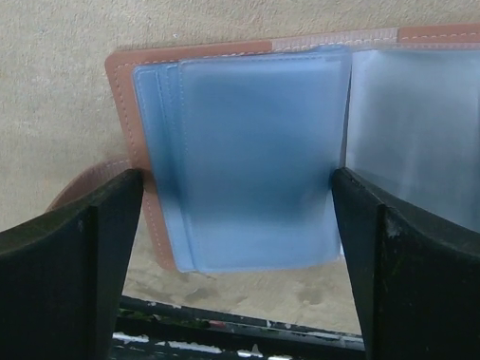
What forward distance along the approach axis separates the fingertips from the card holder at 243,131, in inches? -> 0.3
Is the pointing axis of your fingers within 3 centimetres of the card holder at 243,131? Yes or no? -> Yes.
